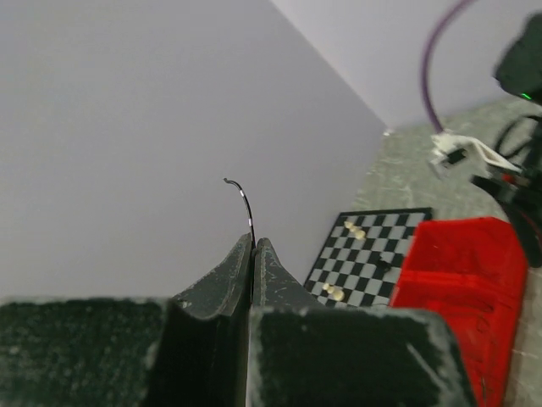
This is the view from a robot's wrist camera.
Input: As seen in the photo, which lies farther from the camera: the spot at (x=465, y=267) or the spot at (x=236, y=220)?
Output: spot at (x=236, y=220)
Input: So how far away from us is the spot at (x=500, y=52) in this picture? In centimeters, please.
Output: 75.0
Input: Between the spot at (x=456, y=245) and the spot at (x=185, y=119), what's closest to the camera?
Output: spot at (x=456, y=245)
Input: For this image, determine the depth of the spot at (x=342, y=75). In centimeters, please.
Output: 105.0
